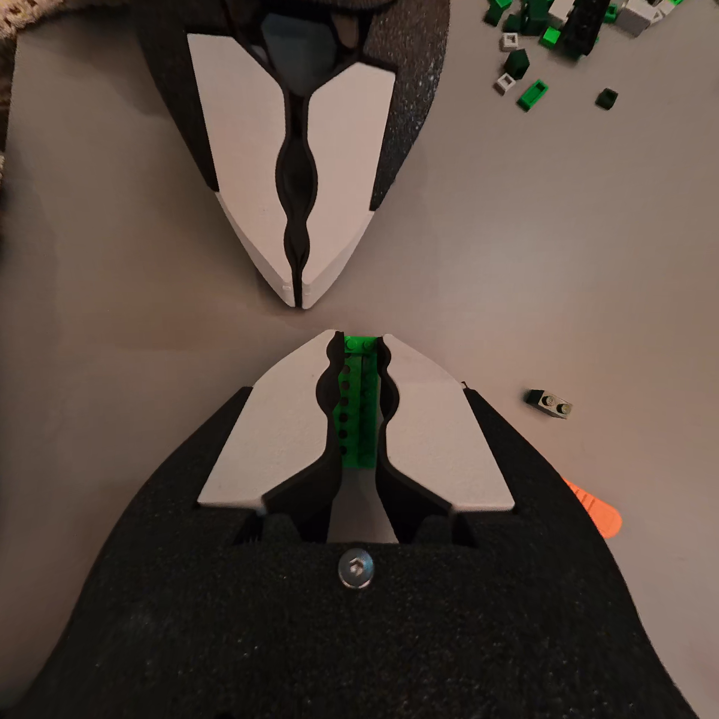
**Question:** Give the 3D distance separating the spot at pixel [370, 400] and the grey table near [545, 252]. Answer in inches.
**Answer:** That's roughly 4.8 inches.

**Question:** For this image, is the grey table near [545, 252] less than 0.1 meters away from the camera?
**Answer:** no

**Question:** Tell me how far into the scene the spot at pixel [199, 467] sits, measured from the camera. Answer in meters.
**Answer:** That's 0.069 meters.

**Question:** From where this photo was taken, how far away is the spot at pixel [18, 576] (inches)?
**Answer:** 5.7 inches, roughly.

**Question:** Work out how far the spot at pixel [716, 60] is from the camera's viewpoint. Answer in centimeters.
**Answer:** The camera is 17.2 centimeters from the spot at pixel [716, 60].

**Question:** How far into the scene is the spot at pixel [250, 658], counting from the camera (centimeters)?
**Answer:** Close to 4.0 centimeters.

